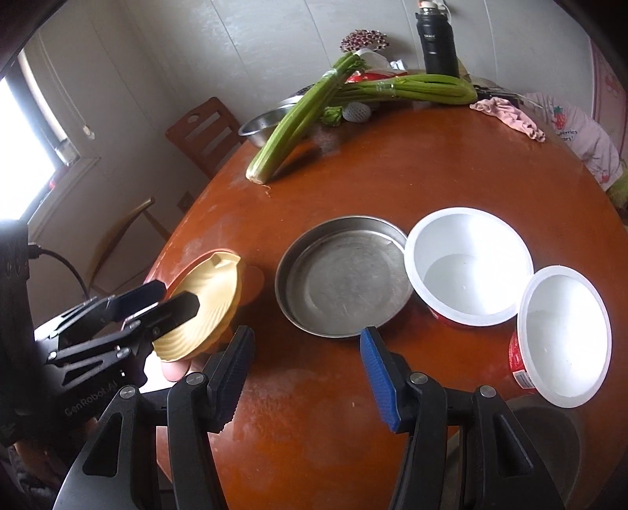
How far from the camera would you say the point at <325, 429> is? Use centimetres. It's roughly 15.9 cm from the lens.
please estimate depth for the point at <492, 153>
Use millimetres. I'd say 278 mm.
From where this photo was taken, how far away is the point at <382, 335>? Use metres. Looks like 0.192 m.
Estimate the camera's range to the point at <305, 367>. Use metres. About 0.197 m from the camera.
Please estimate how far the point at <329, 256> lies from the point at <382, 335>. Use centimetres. That's roughly 10.4 cm.
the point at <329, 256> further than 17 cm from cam Yep.
